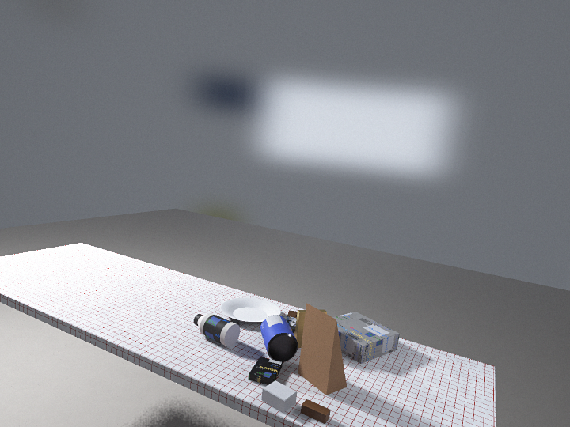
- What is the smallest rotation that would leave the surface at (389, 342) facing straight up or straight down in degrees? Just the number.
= 90
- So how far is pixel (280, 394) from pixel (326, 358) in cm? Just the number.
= 12.0
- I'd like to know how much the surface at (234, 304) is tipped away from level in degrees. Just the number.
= 24
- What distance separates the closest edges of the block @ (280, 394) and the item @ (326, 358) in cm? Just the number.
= 7.5
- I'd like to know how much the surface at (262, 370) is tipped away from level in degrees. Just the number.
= 0
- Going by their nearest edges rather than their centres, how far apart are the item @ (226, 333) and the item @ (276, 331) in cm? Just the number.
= 5.2
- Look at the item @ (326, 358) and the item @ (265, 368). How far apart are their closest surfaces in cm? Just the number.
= 3.9
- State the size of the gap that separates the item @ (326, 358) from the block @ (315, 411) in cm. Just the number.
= 6.2
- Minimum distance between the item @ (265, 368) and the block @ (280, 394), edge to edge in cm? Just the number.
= 2.0
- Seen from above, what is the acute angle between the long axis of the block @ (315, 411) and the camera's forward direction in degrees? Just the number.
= 61
